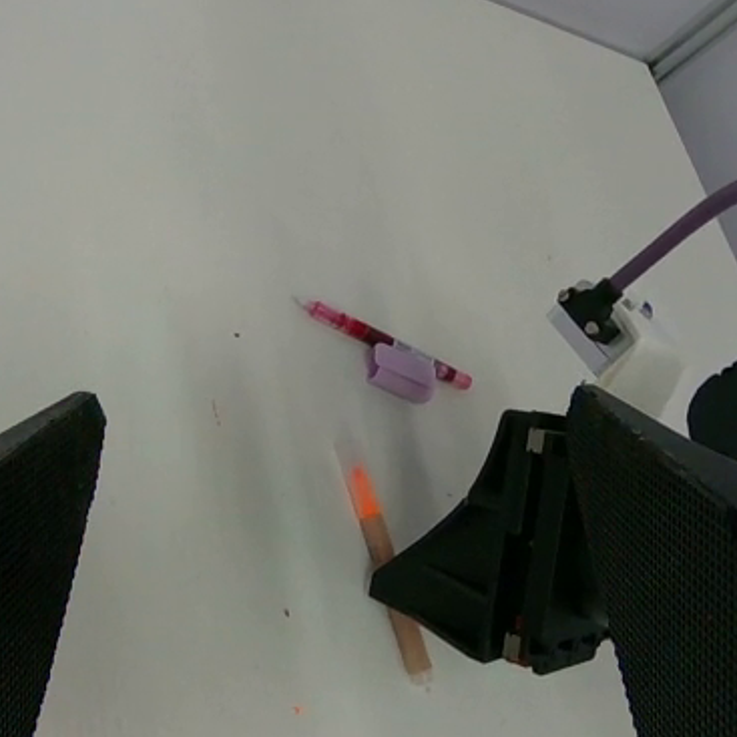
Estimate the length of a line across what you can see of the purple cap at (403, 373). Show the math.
Actual span ≈ 4.1 cm
Edges: (368, 360), (434, 385)
Span in pixels = √((434 − 368)² + (385 − 360)²) = 71 px
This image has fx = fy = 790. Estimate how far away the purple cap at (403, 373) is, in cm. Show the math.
Depth = focal length × actual span / span in pixels = 790 × 4.1 / 71 = 45.6 cm
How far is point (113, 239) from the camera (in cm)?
39.2
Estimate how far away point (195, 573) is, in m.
0.339
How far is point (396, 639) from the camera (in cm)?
37.7
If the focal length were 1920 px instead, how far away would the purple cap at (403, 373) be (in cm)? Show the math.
Depth = focal length × actual span / span in pixels = 1920 × 4.1 / 71 = 110.9 cm
